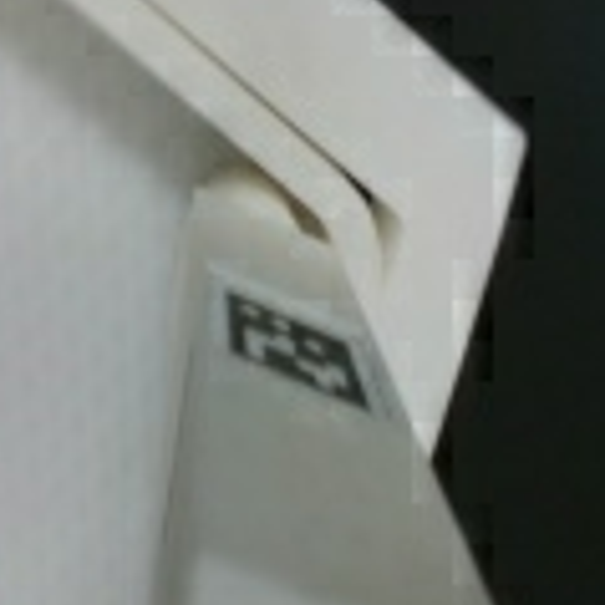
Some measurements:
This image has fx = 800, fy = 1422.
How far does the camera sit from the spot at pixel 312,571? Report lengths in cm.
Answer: About 7.5 cm from the camera.
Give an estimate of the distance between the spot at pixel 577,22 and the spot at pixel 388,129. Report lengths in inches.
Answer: Approximately 2.4 in.
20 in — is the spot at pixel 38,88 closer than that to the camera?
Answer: Yep
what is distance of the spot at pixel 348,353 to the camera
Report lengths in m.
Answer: It's about 0.125 m away.
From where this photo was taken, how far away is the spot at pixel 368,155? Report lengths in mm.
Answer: 175 mm from the camera.
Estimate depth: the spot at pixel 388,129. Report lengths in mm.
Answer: About 175 mm.
